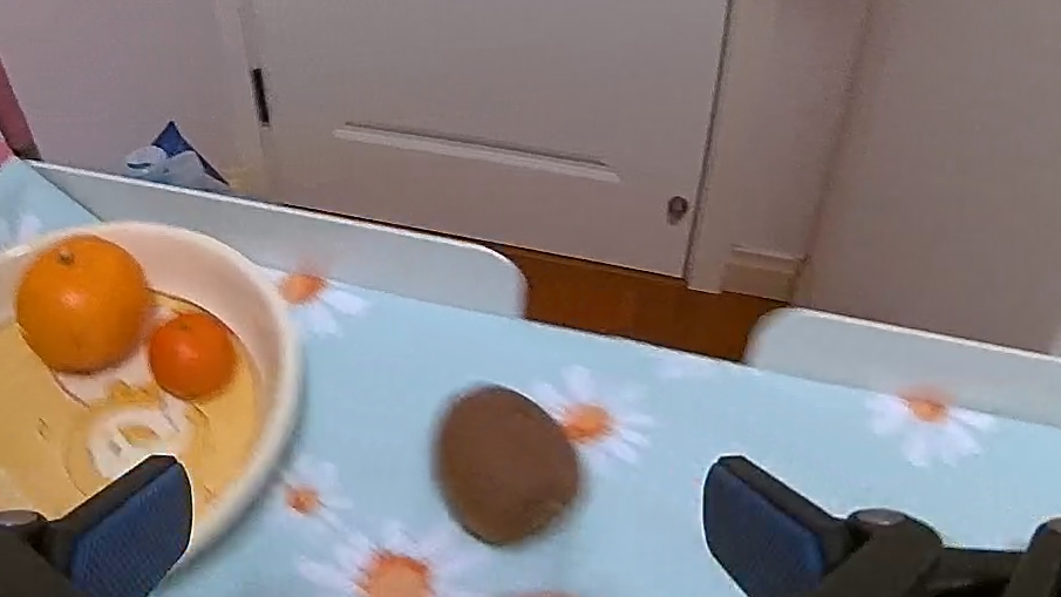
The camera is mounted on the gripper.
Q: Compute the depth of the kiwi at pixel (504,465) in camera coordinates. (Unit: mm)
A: 300 mm
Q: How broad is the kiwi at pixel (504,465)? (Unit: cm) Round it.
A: 5 cm
